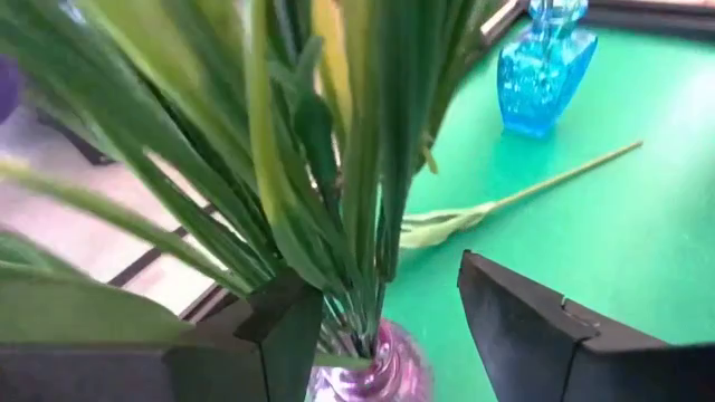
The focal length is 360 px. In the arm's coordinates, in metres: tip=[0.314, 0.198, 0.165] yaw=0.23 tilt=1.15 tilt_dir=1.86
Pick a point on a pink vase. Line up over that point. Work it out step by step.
Pink vase: at (398, 380)
Spot straight below the gripper: (394, 267)
Offset right in the image ~ -0.005 m
Offset up in the image ~ -0.006 m
Image right, in the arm's axes = (cos(yaw), sin(yaw)) = (cos(0.23), sin(0.23)) = (0.974, 0.228)
Image up, in the arm's axes = (-sin(yaw), cos(yaw)) = (-0.228, 0.974)
Move = offset right * image right + offset up * image up = -0.005 * (0.974, 0.228) + (-0.006) * (-0.228, 0.974) = (-0.004, -0.007) m
Goal = tip + move = (0.314, 0.198) + (-0.004, -0.007) = (0.310, 0.191) m
Length of the move = sqrt((-0.004)**2 + (-0.007)**2) = 0.008 m
Already lined up (within 0.02 m)? 0.008 < 0.02, so yes
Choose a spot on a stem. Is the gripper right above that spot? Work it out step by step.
Stem: at (609, 156)
Spot straight below the gripper: (394, 267)
Offset right in the image ~ 0.211 m
Offset up in the image ~ 0.216 m
Image right, in the arm's axes = (cos(yaw), sin(yaw)) = (cos(0.23), sin(0.23)) = (0.974, 0.228)
Image up, in the arm's axes = (-sin(yaw), cos(yaw)) = (-0.228, 0.974)
Move = offset right * image right + offset up * image up = 0.211 * (0.974, 0.228) + 0.216 * (-0.228, 0.974) = (0.156, 0.258) m
Goal = tip + move = (0.314, 0.198) + (0.156, 0.258) = (0.470, 0.456) m
Length of the move = sqrt(0.156**2 + 0.258**2) = 0.301 m
Lined up (within 0.02 m)? 0.301 >= 0.02, so no
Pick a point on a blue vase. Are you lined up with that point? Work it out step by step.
Blue vase: at (544, 60)
Spot straight below the gripper: (394, 267)
Offset right in the image ~ 0.147 m
Offset up in the image ~ 0.254 m
Image right, in the arm's axes = (cos(yaw), sin(yaw)) = (cos(0.23), sin(0.23)) = (0.974, 0.228)
Image up, in the arm's axes = (-sin(yaw), cos(yaw)) = (-0.228, 0.974)
Move = offset right * image right + offset up * image up = 0.147 * (0.974, 0.228) + 0.254 * (-0.228, 0.974) = (0.085, 0.281) m
Goal = tip + move = (0.314, 0.198) + (0.085, 0.281) = (0.399, 0.479) m
Length of the move = sqrt(0.085**2 + 0.281**2) = 0.294 m
Lined up (within 0.02 m)? 0.294 >= 0.02, so no
